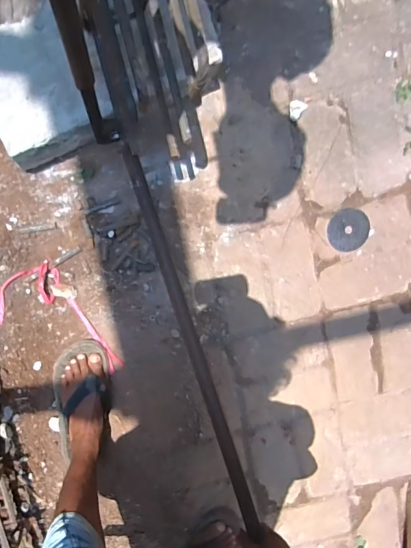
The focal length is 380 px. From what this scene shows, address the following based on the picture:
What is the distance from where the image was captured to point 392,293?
94.2 cm

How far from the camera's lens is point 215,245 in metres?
0.855

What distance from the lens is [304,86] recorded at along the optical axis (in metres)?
0.910

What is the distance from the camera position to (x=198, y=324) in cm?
84.1

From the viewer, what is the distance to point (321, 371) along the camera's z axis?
0.908 m

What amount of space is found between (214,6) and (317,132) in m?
0.317

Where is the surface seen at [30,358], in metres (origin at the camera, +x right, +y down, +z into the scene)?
(-0.376, 0.180, 0.744)

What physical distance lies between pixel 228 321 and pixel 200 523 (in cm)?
47.7

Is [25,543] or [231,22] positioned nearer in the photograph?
[25,543]

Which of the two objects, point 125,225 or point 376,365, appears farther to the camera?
point 376,365

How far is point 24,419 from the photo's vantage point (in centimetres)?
72.4

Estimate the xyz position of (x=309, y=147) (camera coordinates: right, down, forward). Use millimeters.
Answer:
(196, -240, 908)

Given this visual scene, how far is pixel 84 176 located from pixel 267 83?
0.410m

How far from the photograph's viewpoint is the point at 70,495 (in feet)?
1.817

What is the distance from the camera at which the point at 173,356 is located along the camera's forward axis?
32.24 inches

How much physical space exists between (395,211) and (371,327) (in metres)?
0.249

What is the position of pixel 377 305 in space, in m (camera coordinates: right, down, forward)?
(0.368, 0.087, 0.936)

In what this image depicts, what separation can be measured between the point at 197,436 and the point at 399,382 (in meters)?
0.491

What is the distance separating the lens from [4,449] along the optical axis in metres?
0.691

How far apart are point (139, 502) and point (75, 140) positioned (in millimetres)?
792

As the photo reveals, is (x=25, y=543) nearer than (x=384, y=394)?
Yes
